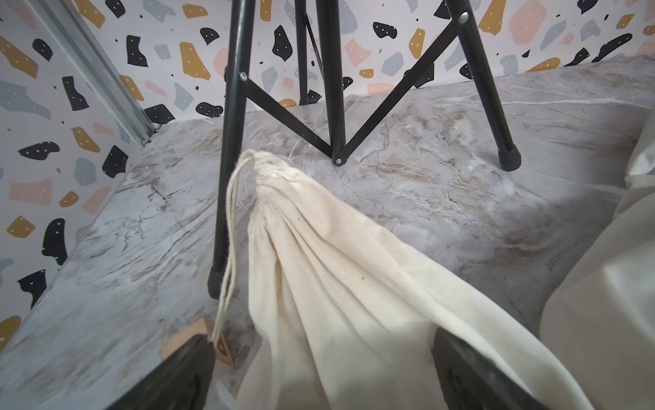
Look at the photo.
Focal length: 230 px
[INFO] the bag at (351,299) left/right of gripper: right
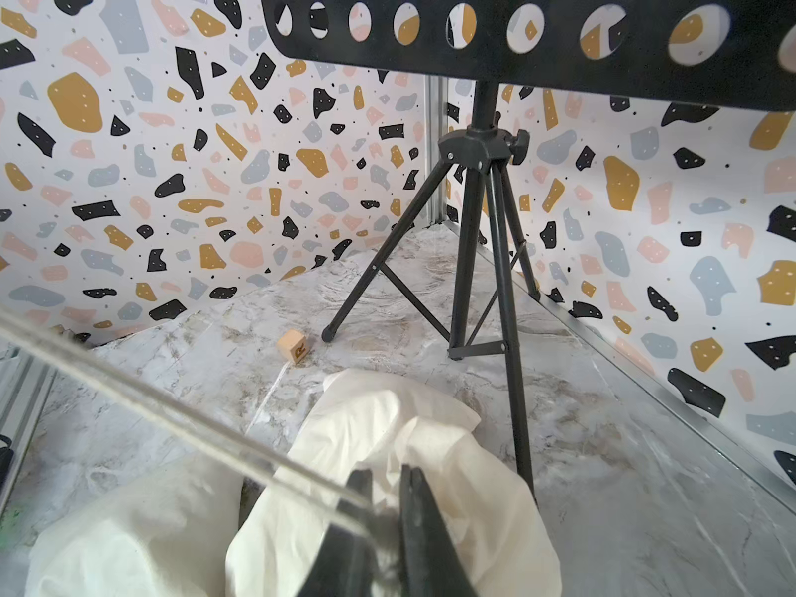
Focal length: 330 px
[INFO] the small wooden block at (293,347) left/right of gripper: left
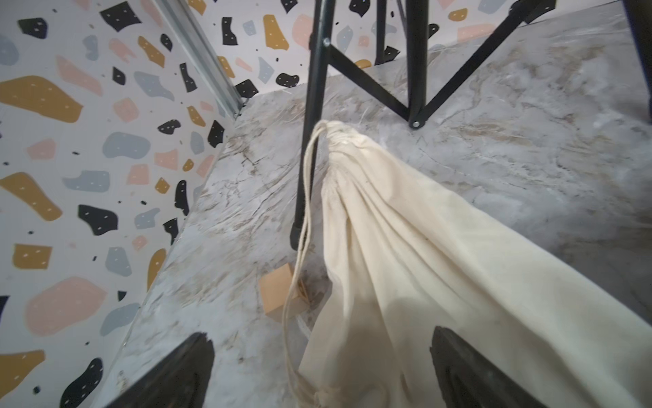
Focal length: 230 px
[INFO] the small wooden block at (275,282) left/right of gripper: left
